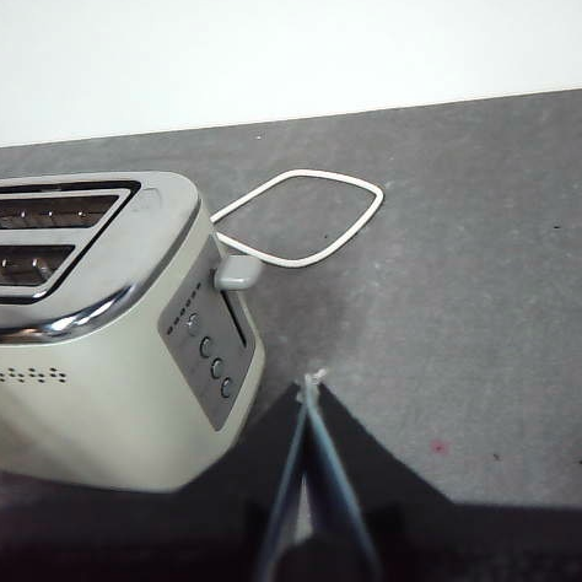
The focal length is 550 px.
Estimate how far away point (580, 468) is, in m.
0.351
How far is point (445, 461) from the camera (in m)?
0.373
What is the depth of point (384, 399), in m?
0.420
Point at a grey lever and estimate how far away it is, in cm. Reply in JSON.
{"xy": [237, 274], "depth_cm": 34.8}
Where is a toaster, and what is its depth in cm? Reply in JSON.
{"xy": [90, 348], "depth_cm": 28.2}
